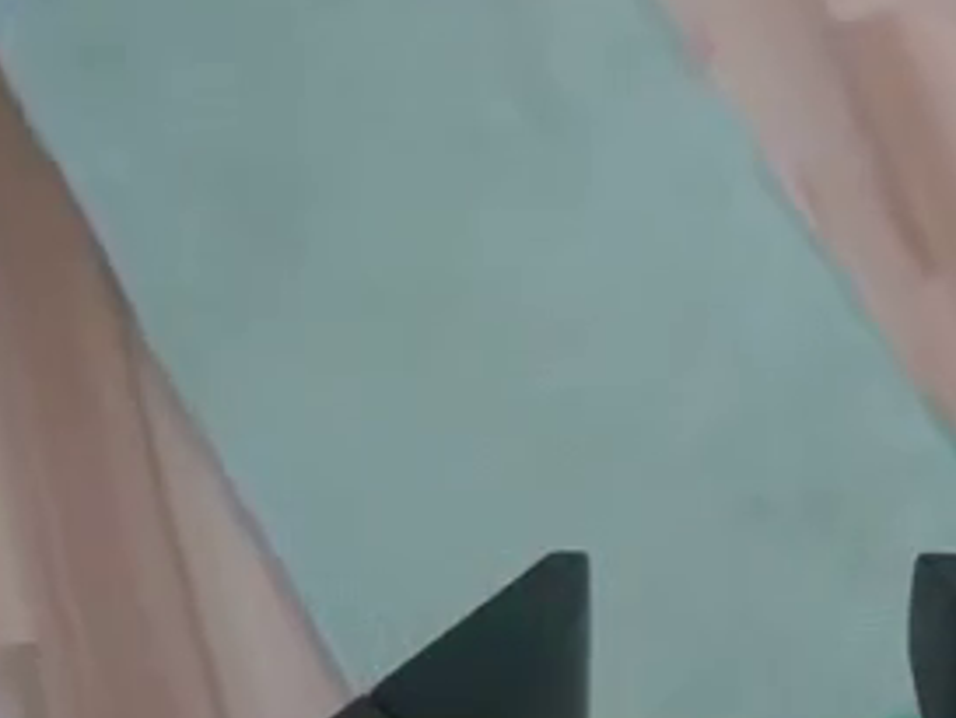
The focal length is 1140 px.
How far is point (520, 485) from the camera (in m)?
0.293
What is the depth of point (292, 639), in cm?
26.8
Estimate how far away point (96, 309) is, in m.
0.281
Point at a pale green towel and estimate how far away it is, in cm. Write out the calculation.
Location: (520, 351)
Endpoints: (200, 422), (701, 81)
Size in the image = √((701 - 200)² + (422 - 81)²) = 606 px
True size ≈ 17.6 cm
Distance from the camera = focal length · true size / size in the image = 1140 · 17.6 / 606 = 33.1 cm
